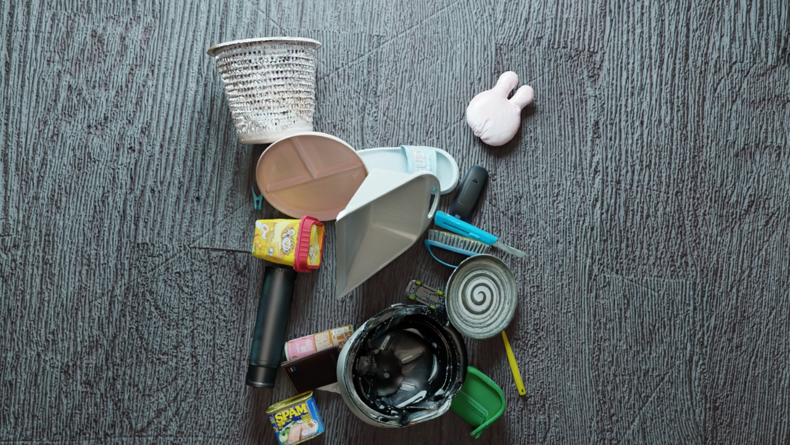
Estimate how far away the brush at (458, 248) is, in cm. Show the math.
Opposite edges: (428, 230), (488, 250)
Real span parallel to the image plane ≈ 13.5 cm
Span in pixels = √((488 − 428)² + (250 − 230)²) = 63 px
Focal length ≈ 570 px
Depth = focal length × real span ÷ span in pixels = 570 × 13.5 ÷ 63 = 122.1 cm
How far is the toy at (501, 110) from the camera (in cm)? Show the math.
Opposite edges: (528, 85), (481, 140)
Real span parallel to the image plane ≈ 15.8 cm
Span in pixels = √((528 − 481)² + (140 − 85)²) = 72 px
Depth = focal length × real span ÷ span in pixels = 570 × 15.8 ÷ 72 = 125.1 cm
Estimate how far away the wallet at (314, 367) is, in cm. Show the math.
Opposite edges: (282, 368), (339, 350)
Real span parallel to the image plane ≈ 12.5 cm
Span in pixels = √((339 − 282)² + (368 − 350)²) = 60 px
Depth = focal length × real span ÷ span in pixels = 570 × 12.5 ÷ 60 = 118.8 cm
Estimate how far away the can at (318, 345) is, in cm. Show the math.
Opposite edges: (284, 351), (352, 334)
Real span parallel to the image plane ≈ 14.6 cm
Span in pixels = √((352 − 284)² + (351 − 334)²) = 70 px
Depth = focal length × real span ÷ span in pixels = 570 × 14.6 ÷ 70 = 118.9 cm
